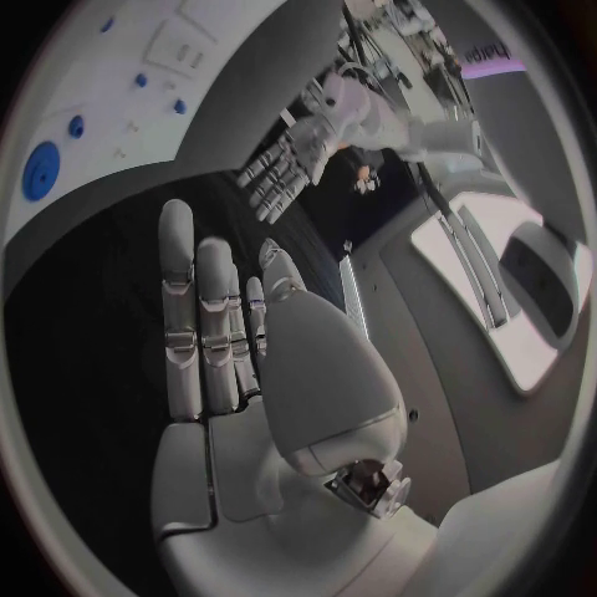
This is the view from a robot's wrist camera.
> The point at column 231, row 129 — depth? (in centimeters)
The depth is 33.3 centimeters.
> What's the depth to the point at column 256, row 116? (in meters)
Its depth is about 0.354 meters.
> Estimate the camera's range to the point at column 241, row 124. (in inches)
13.6 inches.
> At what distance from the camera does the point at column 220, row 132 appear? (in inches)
12.2 inches from the camera.
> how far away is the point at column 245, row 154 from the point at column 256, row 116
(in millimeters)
137 millimeters
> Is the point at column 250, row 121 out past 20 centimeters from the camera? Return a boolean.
true
